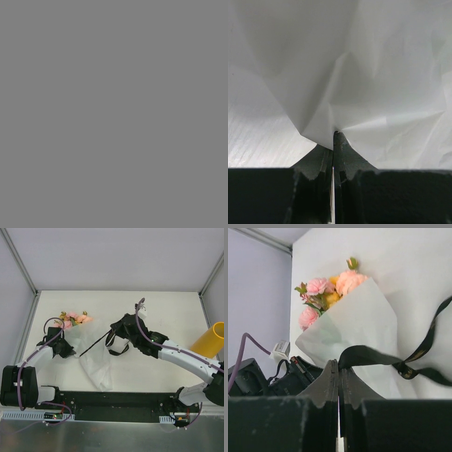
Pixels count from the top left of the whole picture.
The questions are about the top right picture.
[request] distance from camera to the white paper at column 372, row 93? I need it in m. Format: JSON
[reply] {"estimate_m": 0.177}
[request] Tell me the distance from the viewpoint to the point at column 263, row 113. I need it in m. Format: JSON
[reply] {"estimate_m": 0.133}
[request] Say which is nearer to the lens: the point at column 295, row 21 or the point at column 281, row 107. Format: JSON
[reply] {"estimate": "point at column 295, row 21"}
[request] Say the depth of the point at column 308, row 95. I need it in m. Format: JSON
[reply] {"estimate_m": 0.150}
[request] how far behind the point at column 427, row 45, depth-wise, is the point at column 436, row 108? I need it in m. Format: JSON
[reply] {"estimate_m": 0.055}
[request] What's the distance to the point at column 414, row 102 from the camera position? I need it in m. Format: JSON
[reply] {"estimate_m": 0.209}
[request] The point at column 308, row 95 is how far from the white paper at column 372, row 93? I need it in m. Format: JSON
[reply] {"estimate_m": 0.063}
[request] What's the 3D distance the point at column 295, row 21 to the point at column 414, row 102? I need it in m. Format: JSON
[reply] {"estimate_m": 0.153}
